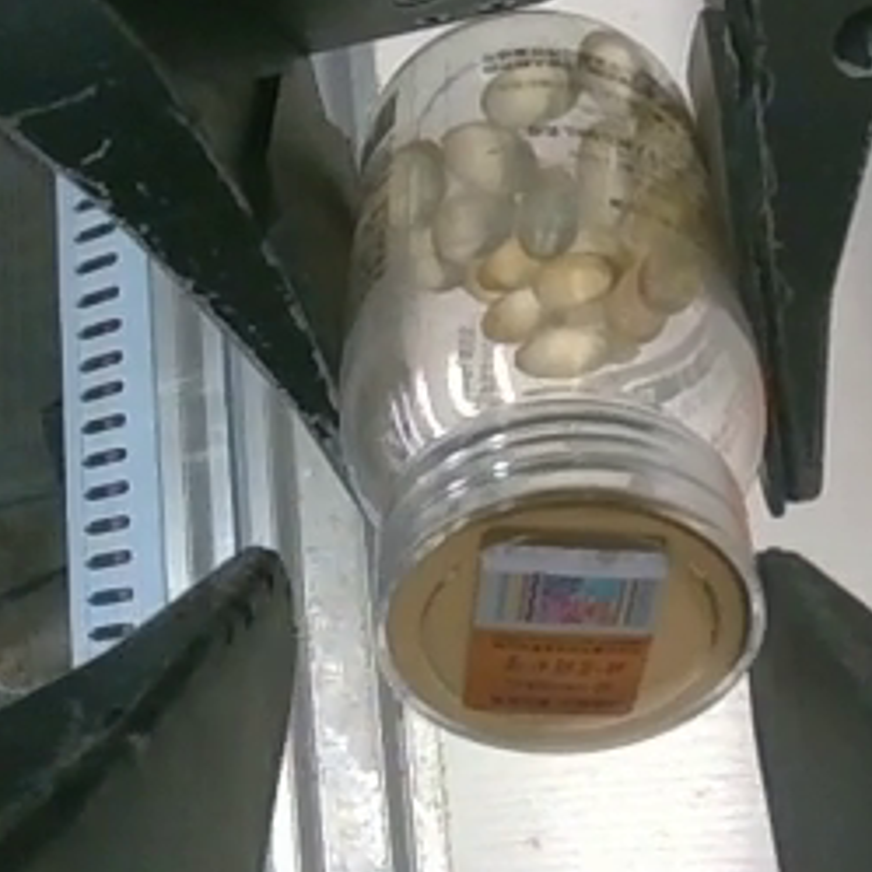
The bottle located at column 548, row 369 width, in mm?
~47 mm

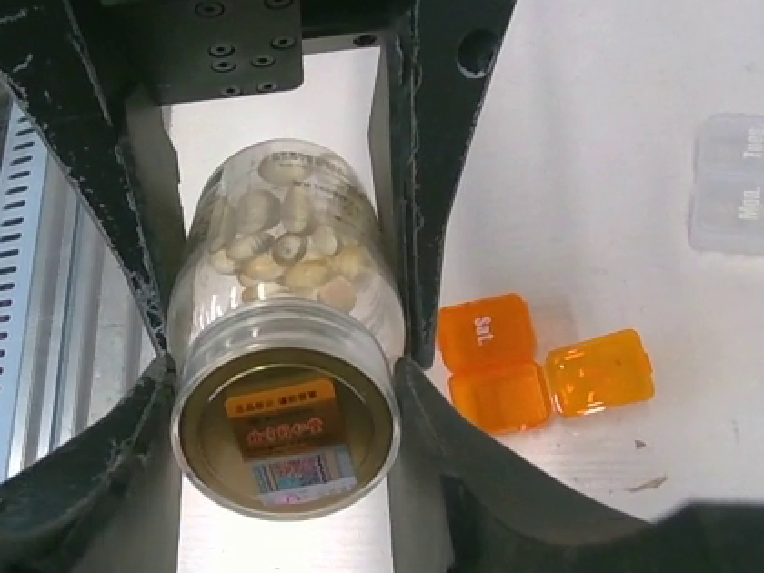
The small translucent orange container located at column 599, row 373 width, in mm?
~27 mm

